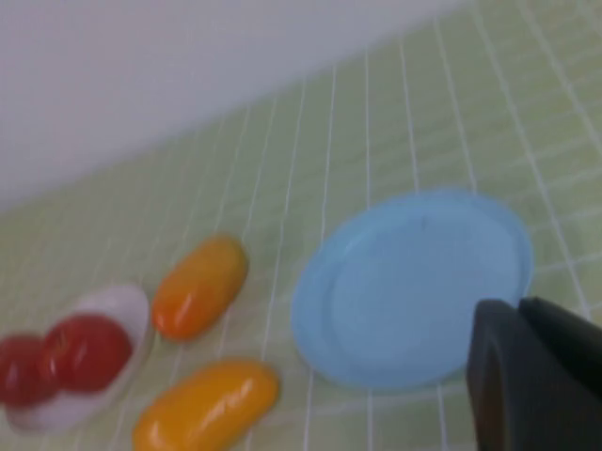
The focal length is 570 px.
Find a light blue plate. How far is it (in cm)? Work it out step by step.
Pixel: (388, 295)
Edges: (329, 379), (485, 197)
Apparent size = sqrt((485 - 329)^2 + (379 - 197)^2) = 240 px
Physical size ≈ 19.9 cm
Distance = focal length * physical size / apparent size = 570 * 19.9 / 240 = 47.3 cm
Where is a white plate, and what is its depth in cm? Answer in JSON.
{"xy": [124, 303], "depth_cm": 71.2}
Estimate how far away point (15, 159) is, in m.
1.027
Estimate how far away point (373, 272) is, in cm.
51.0
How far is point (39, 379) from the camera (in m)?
0.574
